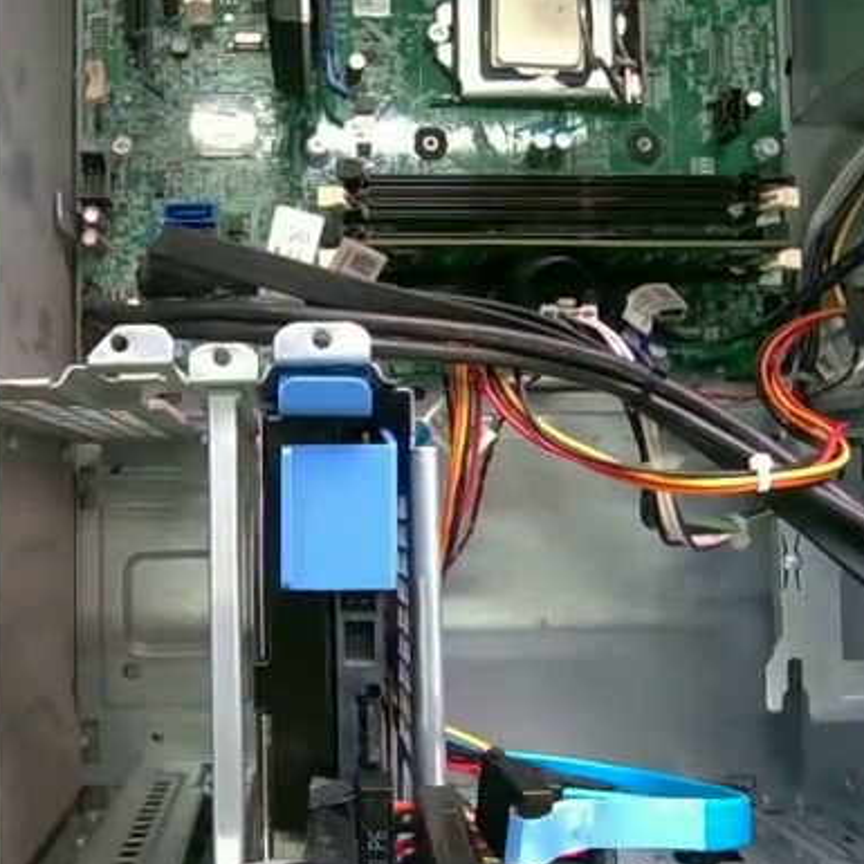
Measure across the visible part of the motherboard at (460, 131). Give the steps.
Actual span ≈ 24.3 cm
Endpoints: (79, 131), (782, 131)
Span in pixels = 782 - 79 = 703 px
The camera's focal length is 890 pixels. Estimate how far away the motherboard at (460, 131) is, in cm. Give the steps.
Depth = focal length × actual span / span in pixels = 890 × 24.3 / 703 = 30.8 cm
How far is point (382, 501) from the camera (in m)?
0.159
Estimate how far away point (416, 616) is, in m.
0.166
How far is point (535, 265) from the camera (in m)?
0.270
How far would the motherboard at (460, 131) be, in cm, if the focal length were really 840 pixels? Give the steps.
Depth = focal length × actual span / span in pixels = 840 × 24.3 / 703 = 29.0 cm
